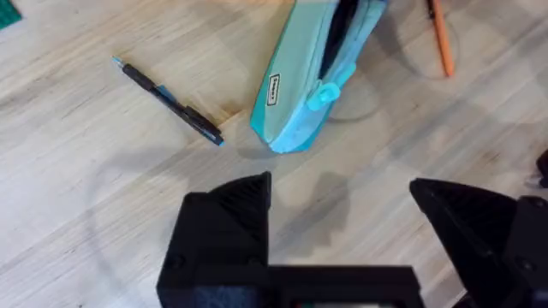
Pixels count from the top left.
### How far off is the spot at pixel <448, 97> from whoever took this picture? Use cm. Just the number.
42.6

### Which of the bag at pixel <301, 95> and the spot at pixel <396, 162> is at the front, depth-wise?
bag at pixel <301, 95>

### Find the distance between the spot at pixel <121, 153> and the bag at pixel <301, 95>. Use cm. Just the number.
19.8

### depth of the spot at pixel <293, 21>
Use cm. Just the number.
32.9

